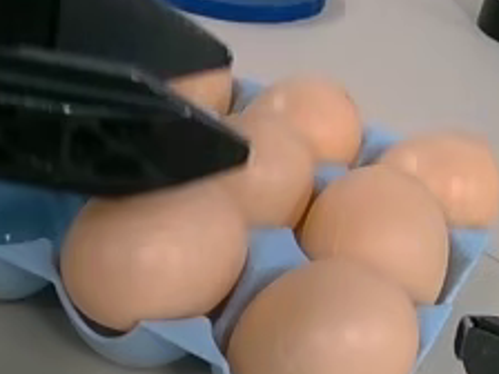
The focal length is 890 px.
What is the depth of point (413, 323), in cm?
22.3
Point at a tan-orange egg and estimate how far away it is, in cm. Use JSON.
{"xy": [159, 254], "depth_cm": 21.9}
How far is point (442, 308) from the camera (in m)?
0.26
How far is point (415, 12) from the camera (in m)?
0.53
